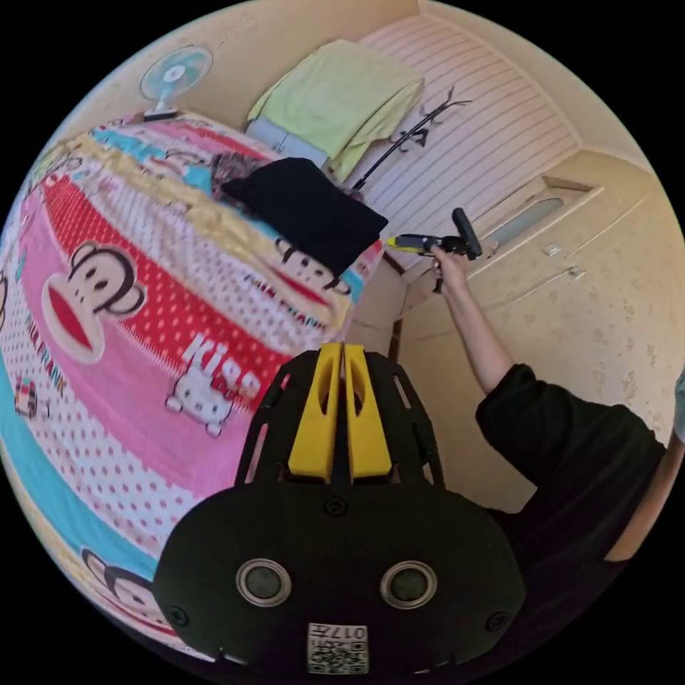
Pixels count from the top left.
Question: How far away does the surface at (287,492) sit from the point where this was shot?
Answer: Looks like 4.8 cm.

